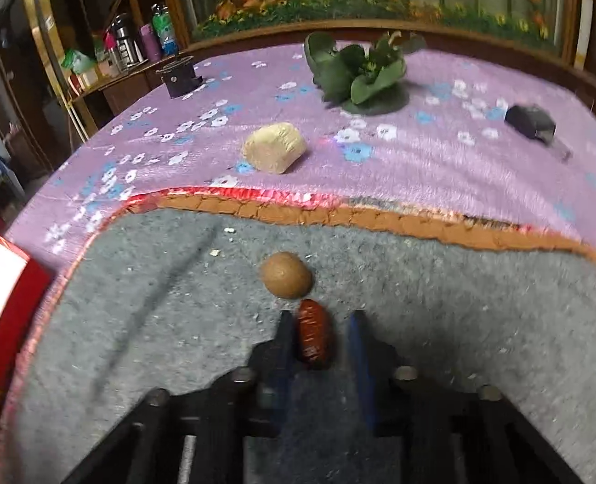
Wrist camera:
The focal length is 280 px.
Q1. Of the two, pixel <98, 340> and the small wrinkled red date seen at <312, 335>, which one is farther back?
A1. pixel <98, 340>

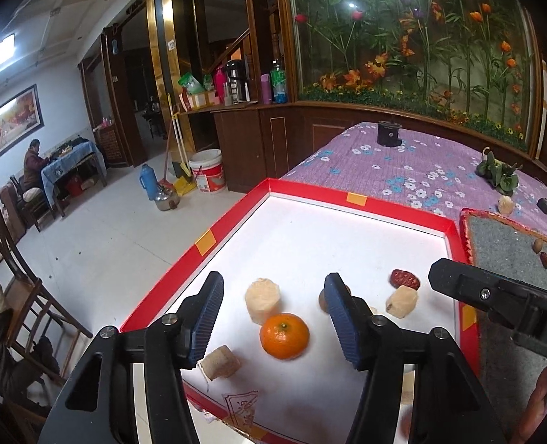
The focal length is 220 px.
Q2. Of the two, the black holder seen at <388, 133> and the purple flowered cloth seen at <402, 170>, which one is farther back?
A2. black holder

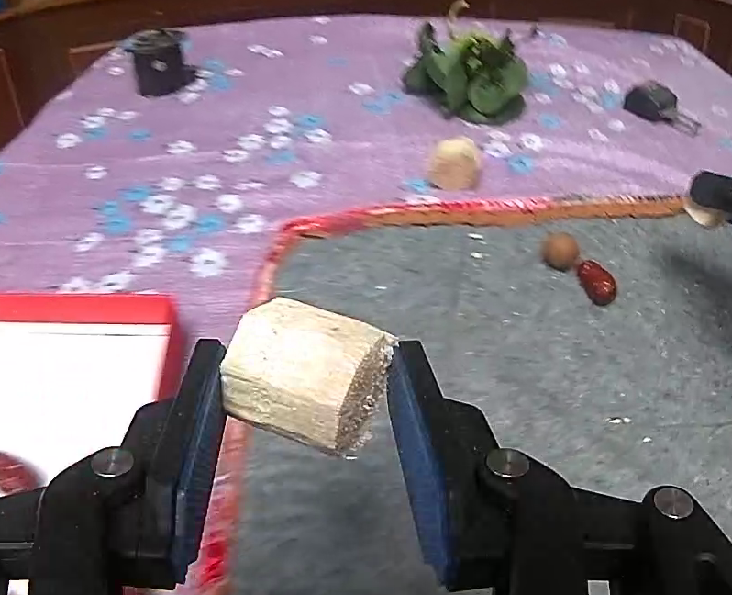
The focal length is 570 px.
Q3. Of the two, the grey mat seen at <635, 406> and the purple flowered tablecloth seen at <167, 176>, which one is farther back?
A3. purple flowered tablecloth

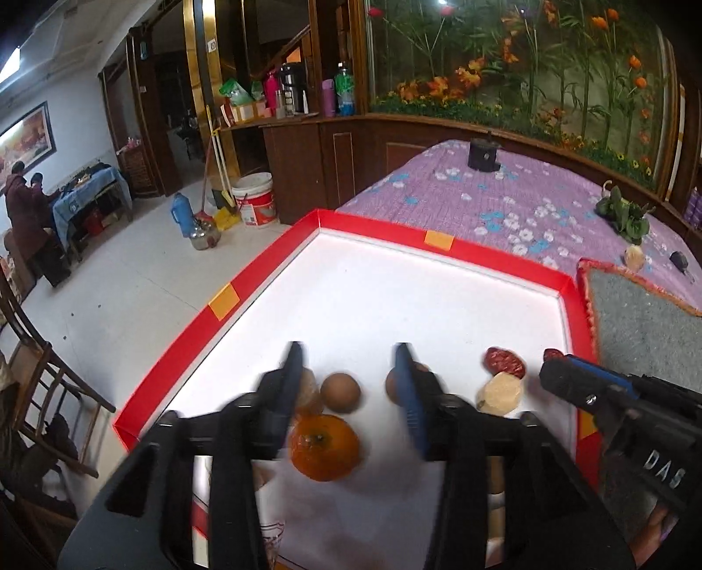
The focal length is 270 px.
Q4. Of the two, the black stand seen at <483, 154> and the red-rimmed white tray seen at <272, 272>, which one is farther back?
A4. black stand

